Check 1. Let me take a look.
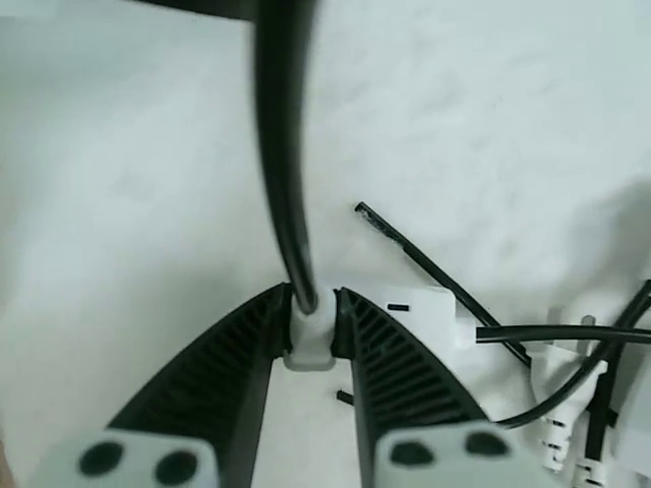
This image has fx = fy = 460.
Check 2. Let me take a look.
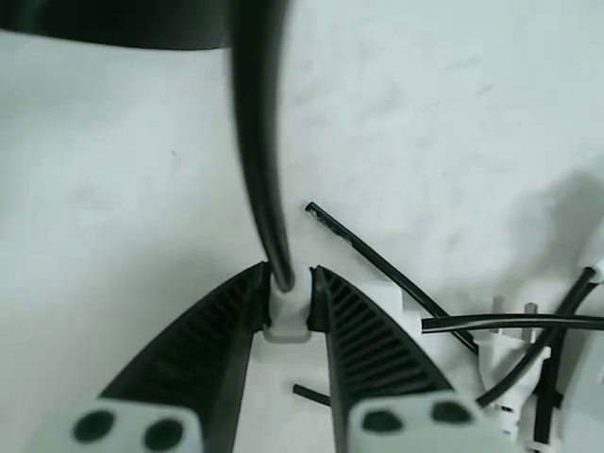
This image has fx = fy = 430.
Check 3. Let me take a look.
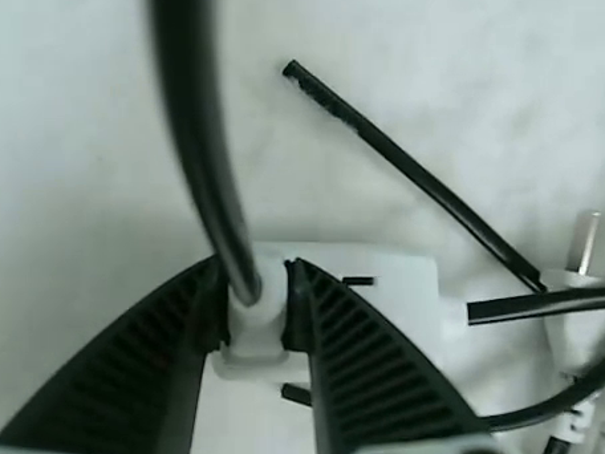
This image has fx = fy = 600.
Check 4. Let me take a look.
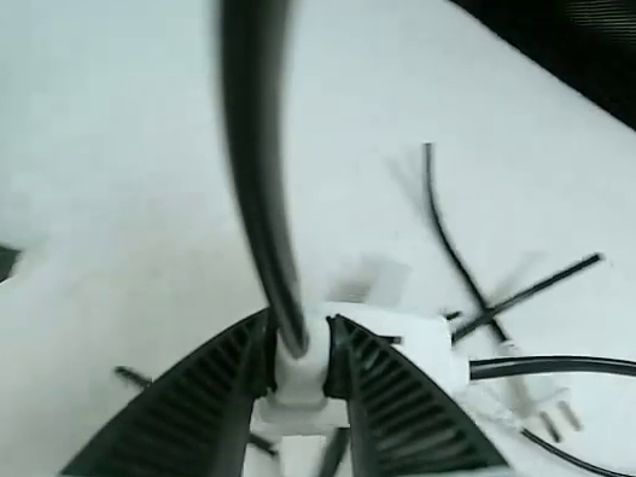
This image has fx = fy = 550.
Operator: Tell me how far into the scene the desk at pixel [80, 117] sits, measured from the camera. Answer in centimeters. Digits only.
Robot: 33.5
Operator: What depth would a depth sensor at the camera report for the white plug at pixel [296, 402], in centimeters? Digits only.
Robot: 13.0
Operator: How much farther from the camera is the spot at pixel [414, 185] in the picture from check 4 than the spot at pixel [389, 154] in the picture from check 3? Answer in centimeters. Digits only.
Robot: 19.7
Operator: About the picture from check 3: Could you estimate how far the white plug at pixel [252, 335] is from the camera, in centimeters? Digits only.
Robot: 12.6
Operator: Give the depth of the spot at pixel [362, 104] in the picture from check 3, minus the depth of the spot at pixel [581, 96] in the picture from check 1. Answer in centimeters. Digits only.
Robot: -7.4
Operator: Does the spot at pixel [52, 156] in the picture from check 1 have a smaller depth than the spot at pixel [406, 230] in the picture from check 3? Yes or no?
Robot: No
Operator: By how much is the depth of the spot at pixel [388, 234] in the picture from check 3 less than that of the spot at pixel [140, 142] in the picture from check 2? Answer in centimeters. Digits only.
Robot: 3.2
